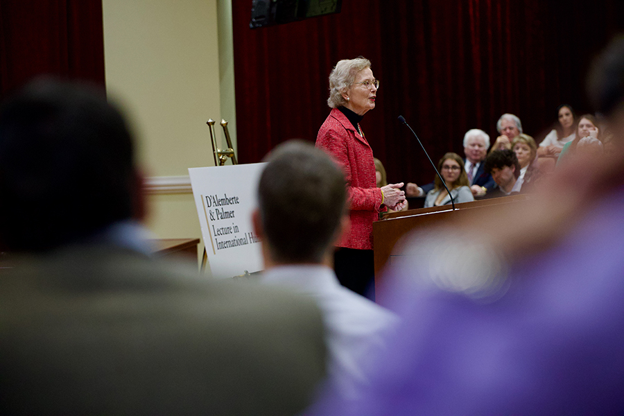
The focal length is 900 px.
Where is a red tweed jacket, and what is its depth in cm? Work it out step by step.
Position in the image: (355, 176)
Edge pixels: (337, 109), (370, 248)
Span in pixels = sqrt((370 - 337)^2 + (248 - 109)^2) = 143 px
Real span ≈ 62.0 cm
Distance from the camera = focal length * real span / span in pixels = 900 * 62.0 / 143 = 390.2 cm
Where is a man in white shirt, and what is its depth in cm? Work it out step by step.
Position in the image: (309, 255)
Edge pixels: (280, 147), (357, 396)
Span in pixels = sqrt((357 - 280)^2 + (396 - 147)^2) = 261 px
Real span ≈ 65.4 cm
Distance from the camera = focal length * real span / span in pixels = 900 * 65.4 / 261 = 225.5 cm
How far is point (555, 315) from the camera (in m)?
1.827
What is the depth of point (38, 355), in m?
1.890
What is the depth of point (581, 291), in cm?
182.7
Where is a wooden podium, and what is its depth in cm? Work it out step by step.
Position in the image: (423, 220)
Edge pixels: (374, 243), (528, 194)
Span in pixels = sqrt((528 - 374)^2 + (243 - 194)^2) = 162 px
Real span ≈ 65.7 cm
Distance from the camera = focal length * real span / span in pixels = 900 * 65.7 / 162 = 365.0 cm
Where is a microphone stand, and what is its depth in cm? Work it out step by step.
Position in the image: (430, 161)
Edge pixels: (402, 116), (455, 209)
Span in pixels = sqrt((455 - 402)^2 + (209 - 116)^2) = 107 px
Real span ≈ 47.4 cm
Distance from the camera = focal length * real span / span in pixels = 900 * 47.4 / 107 = 398.7 cm
